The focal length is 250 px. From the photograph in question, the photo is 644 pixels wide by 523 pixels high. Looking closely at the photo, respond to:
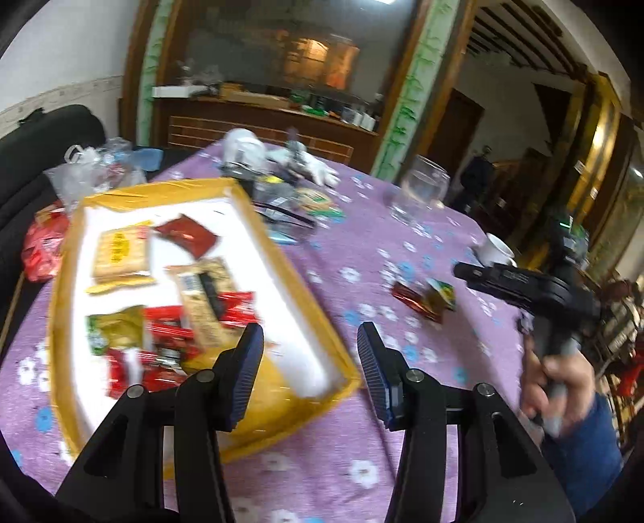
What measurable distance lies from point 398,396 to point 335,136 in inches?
48.32

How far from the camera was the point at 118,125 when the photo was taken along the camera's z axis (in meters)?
1.06

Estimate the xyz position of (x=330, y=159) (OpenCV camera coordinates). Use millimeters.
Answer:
(104, -527, 1176)

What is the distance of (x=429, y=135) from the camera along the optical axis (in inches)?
43.18

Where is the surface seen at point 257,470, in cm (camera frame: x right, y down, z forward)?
(-3.7, 15.0, 13.0)

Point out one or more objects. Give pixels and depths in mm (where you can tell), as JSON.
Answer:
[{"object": "yellow-rimmed box", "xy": [258, 225], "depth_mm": 280}, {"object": "white glove", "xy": [318, 169], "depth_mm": 535}, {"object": "blue sleeve", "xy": [585, 454]}, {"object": "white cup", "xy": [497, 250], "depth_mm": 450}, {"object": "clear glass jar", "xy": [423, 189]}]

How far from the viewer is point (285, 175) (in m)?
0.52

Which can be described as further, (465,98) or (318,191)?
(465,98)

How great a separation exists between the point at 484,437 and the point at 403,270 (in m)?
0.35

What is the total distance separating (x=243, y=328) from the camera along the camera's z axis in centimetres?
19.8

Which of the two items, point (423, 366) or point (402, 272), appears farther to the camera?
point (402, 272)

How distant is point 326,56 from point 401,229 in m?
1.14

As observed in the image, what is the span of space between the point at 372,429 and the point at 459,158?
17.072ft

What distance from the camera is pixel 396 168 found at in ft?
4.45

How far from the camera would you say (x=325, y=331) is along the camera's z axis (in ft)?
0.66

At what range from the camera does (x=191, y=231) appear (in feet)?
0.84

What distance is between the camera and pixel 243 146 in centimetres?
42.1

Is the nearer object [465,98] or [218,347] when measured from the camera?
[218,347]
